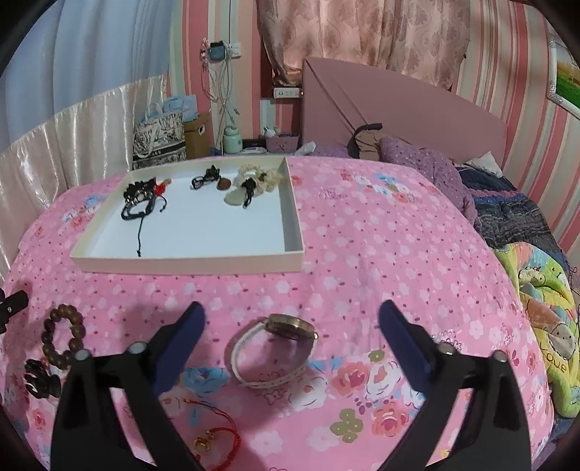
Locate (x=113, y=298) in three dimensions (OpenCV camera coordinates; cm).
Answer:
(-21.8, 7.4, 20.2)

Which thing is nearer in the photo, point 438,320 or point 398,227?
point 438,320

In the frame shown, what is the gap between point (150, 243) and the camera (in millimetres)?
270

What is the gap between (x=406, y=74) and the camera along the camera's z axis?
101.6 centimetres

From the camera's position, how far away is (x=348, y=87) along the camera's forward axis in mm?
1002

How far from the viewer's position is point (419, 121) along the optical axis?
1.131m

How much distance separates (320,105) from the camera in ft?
3.433

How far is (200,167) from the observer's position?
386 mm

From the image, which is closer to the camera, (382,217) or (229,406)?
(229,406)

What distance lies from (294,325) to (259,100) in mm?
1276

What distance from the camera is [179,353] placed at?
7.1 cm

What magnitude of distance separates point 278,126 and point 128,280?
1.243 m

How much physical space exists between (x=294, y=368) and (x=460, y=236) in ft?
1.107

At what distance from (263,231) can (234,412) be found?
0.219 meters

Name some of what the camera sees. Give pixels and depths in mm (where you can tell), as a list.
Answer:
- brown pendant (223,184): 364 mm
- cartoon blanket (547,333)
- shallow white cardboard tray (189,263): 223 mm
- gold charm (203,445)
- bead bracelet (62,337)
- black-and-white patterned tote (160,140): 770 mm

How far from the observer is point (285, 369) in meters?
0.173

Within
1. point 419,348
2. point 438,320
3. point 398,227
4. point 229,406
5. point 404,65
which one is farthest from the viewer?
point 404,65

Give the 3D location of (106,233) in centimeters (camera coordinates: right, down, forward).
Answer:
(-30.6, -0.7, 27.7)
